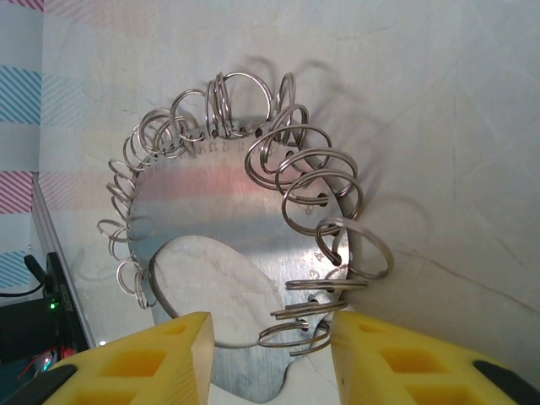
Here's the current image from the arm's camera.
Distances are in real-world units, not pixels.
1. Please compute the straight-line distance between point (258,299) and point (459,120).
92 mm.
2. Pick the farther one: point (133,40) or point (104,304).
Point (104,304).
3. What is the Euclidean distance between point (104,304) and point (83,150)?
147 mm.
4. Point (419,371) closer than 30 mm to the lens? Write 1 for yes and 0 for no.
0
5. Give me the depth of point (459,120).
75 mm.
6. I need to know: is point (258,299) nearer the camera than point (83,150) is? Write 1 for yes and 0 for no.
1
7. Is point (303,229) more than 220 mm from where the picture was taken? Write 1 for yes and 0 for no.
0
